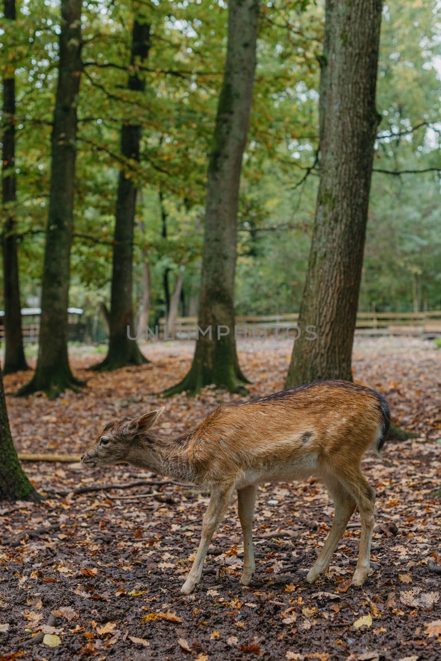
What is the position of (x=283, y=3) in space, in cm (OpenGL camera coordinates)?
(132, 679, -1251)

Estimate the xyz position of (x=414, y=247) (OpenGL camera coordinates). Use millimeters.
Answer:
(11282, 4808, -34938)

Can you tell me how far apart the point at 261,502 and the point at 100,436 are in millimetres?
2446

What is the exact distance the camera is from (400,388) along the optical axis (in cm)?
1119

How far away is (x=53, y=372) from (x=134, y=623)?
33.6 feet

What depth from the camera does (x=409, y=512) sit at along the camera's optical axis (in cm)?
578

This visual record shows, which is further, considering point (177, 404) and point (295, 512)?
point (177, 404)

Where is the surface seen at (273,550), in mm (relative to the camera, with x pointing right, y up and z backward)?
(449, -1879, -5133)

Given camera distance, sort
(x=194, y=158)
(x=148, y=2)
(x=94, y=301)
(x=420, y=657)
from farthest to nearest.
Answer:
(x=94, y=301) > (x=194, y=158) > (x=148, y=2) > (x=420, y=657)

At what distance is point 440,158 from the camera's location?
13.2 metres

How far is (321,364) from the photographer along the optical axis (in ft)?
26.5

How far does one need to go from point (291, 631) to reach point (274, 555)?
129 centimetres

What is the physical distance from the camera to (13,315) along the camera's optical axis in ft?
61.0

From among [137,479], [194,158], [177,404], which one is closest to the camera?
[137,479]

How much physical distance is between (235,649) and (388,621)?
96cm

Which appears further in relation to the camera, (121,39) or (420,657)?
(121,39)

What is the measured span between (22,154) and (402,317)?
73.4 ft

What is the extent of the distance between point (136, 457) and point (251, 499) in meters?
0.98

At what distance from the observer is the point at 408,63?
32875 millimetres

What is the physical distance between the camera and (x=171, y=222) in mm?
34375

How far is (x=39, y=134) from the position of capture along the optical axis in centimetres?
1603

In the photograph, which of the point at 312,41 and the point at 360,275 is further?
the point at 312,41

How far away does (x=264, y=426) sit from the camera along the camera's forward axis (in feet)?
14.6
